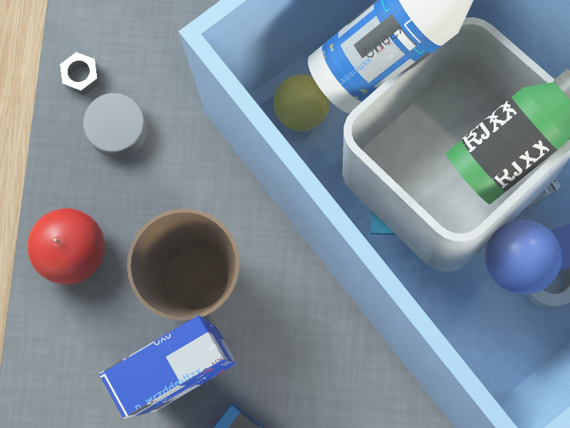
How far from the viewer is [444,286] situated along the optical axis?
0.874 metres

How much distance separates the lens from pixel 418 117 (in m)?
0.807

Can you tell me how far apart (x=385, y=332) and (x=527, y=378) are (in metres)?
0.140

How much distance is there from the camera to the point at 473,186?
2.310 ft

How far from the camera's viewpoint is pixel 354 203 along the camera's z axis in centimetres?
88.8

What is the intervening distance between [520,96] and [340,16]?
9.56 inches

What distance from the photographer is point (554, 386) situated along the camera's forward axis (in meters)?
0.738

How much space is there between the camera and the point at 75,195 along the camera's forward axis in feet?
2.934

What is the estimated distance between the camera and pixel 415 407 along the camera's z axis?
33.85 inches

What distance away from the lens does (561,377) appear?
75.0cm

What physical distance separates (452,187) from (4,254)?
3.379 ft

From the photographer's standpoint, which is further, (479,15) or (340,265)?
(479,15)

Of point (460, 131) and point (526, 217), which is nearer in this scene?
point (460, 131)

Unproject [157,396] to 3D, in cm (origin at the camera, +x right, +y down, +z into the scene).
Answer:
(-9.1, 13.0, 69.3)

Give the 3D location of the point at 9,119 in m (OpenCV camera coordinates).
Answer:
(-0.470, -0.161, 1.656)

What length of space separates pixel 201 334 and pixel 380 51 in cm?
24.4

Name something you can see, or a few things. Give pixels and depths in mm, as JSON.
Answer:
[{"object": "ball", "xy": [301, 103], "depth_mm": 853}, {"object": "cup", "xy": [183, 264], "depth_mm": 879}]
